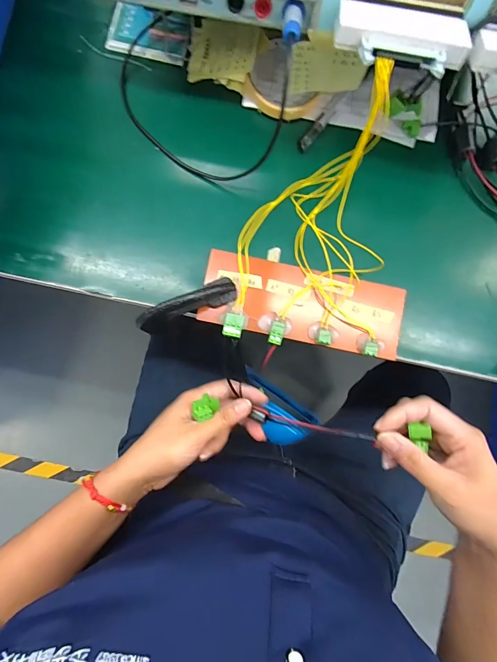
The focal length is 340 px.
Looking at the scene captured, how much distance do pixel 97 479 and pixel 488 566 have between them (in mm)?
350

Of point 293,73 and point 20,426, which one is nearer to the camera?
point 293,73

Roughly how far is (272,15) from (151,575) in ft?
1.38

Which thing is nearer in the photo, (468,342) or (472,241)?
(472,241)

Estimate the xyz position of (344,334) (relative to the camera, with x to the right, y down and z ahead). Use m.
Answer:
(0.094, 0.004, 0.330)

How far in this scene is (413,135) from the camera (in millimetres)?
363

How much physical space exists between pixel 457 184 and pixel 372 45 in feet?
0.67

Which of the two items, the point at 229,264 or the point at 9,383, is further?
the point at 9,383

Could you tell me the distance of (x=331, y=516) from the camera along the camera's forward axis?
39.6cm

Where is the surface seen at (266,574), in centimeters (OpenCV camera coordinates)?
(1.2, 16.8, 23.3)

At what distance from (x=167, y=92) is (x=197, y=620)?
466 mm

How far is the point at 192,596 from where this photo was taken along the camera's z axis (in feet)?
0.68

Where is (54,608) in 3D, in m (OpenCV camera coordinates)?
(-0.110, 0.158, 0.192)

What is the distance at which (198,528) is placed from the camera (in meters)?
0.27

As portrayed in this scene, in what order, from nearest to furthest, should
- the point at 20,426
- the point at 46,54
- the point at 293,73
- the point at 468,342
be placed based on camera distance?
1. the point at 293,73
2. the point at 46,54
3. the point at 468,342
4. the point at 20,426

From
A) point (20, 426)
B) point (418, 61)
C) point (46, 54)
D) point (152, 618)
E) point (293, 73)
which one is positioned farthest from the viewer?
point (20, 426)

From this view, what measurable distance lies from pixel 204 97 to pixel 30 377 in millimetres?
988

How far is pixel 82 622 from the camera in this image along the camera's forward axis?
0.605 feet

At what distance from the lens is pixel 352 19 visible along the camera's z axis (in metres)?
0.25

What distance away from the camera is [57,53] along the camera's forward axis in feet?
1.19

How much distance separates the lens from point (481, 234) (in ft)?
1.30

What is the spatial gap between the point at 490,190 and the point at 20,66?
0.52 metres

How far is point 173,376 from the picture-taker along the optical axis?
0.57 m
